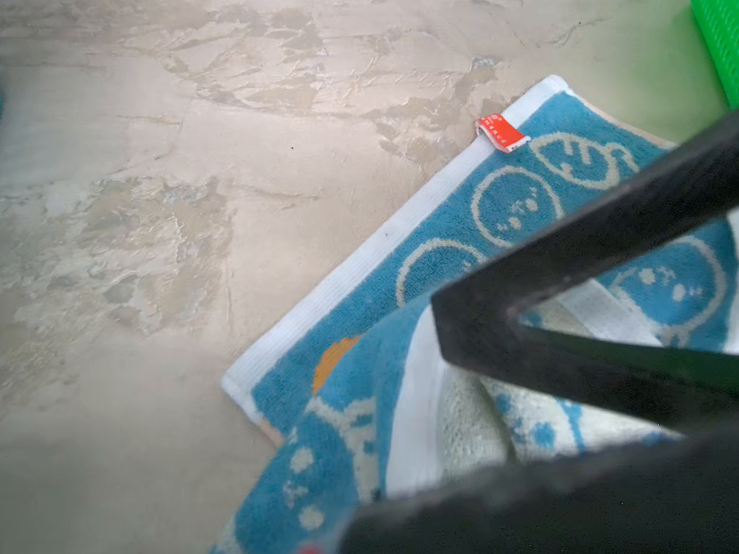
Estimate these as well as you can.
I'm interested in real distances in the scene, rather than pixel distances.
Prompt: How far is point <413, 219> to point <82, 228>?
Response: approx. 16.4 centimetres

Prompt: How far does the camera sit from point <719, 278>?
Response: approx. 15.2 centimetres

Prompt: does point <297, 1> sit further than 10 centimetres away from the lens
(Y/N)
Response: Y

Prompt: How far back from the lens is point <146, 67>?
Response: approx. 24.7 centimetres

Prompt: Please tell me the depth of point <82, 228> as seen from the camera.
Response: approx. 19.9 centimetres

